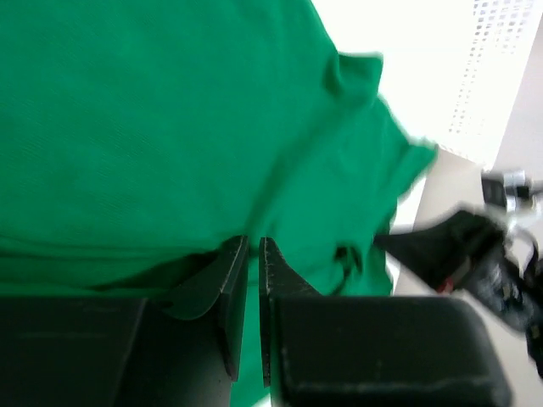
<question>Estimate the distance that separates the surface at (434, 74) and the surface at (64, 101). I need it in millimeters. Reply in plain English.</question>
<answer>Straight line: 480mm.</answer>
<question>How distant is the surface at (202, 275) from the surface at (307, 48)? I need it in millimeters. Reply in plain English.</question>
<answer>About 146mm, straight-line.</answer>
<question>Tell me how far it is between the surface at (345, 58) and the surface at (475, 53). I need it in millimeters. Reply in plain English.</question>
<answer>Around 407mm, point to point.</answer>
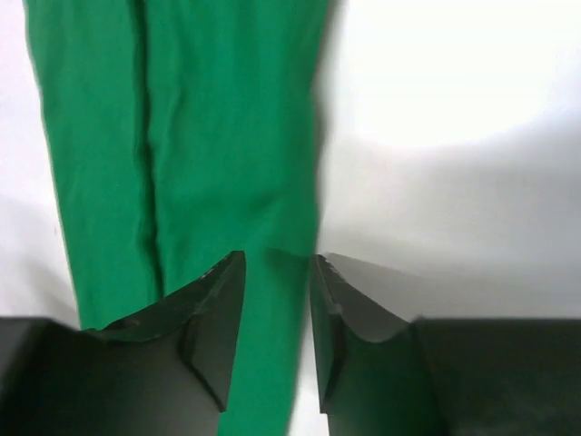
<question>Estimate the distance that separates the surface at (413, 163) and the surface at (158, 80). I need it in millimeters. Reply in plain English.</question>
<answer>Straight line: 143mm.</answer>
<question>How distant is the surface at (405, 227) from the surface at (243, 153)? I need it in millimeters. Reply in plain English.</question>
<answer>About 81mm, straight-line.</answer>
<question>Tell me how far it is between the surface at (128, 273) and the surface at (138, 95). I need it in millimeters. Reply in plain English.</question>
<answer>Around 136mm, point to point.</answer>
